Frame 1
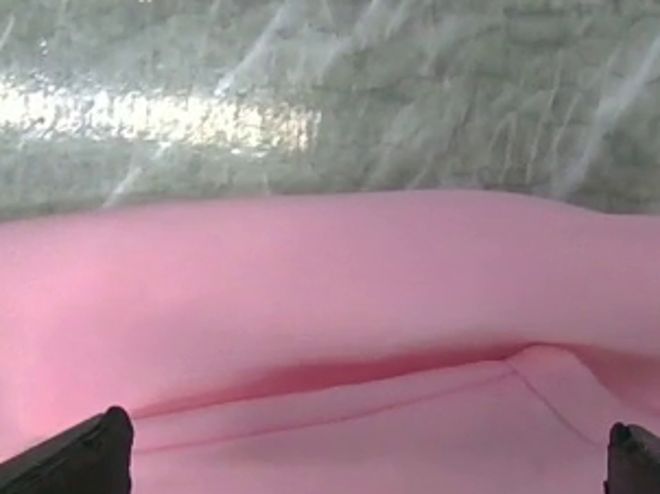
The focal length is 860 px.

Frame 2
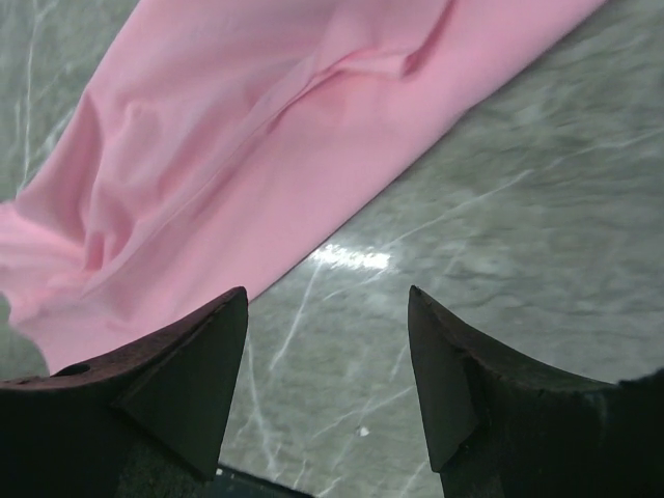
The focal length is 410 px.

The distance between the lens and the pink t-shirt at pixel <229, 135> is 27.6 cm.
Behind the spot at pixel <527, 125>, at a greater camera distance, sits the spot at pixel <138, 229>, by 10.2 cm.
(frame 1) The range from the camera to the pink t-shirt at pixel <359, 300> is 21.8 cm.
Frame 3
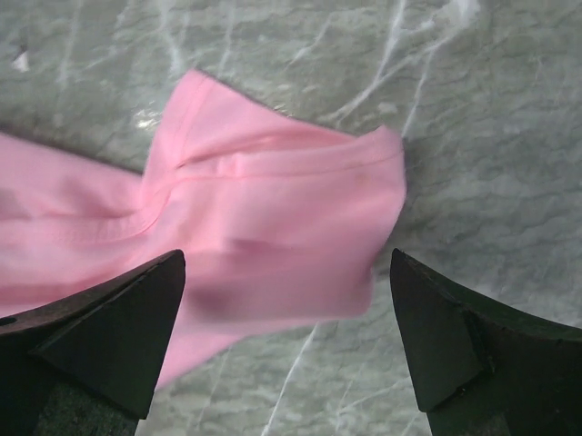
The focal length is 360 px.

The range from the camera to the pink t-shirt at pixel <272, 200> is 16.7 cm.
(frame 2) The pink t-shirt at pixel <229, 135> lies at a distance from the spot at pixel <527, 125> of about 18.5 cm.
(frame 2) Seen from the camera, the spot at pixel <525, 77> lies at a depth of 21.1 cm.
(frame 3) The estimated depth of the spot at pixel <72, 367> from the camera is 7.7 cm.
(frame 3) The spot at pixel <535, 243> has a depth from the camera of 17.5 cm.
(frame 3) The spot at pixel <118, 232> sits 18.8 cm from the camera.
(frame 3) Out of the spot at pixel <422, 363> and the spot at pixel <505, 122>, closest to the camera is the spot at pixel <422, 363>.
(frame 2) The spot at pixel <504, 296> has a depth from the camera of 24.0 cm.
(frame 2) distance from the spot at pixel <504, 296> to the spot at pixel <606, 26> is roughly 14.6 cm
